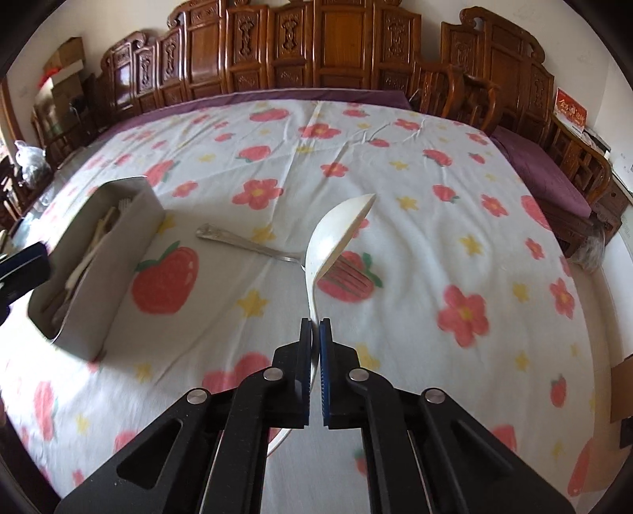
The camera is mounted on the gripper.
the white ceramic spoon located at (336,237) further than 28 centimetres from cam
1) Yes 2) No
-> 2
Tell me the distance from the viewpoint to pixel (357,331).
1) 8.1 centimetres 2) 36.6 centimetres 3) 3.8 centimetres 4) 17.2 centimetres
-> 4
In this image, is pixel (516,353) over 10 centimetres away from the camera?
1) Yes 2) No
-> 1
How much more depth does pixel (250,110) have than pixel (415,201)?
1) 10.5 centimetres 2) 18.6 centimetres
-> 2
